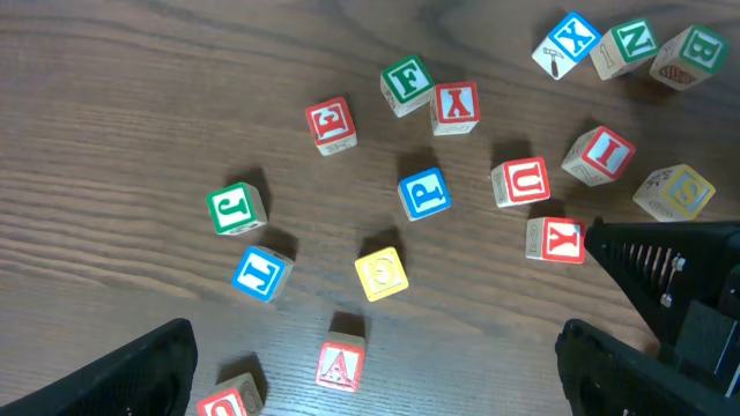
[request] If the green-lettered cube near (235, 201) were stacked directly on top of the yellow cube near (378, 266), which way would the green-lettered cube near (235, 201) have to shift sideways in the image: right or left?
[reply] right
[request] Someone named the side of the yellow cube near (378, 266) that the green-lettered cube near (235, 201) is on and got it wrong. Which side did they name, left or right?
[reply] right
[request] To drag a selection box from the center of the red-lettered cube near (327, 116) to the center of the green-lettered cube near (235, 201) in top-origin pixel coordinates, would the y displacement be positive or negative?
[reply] positive
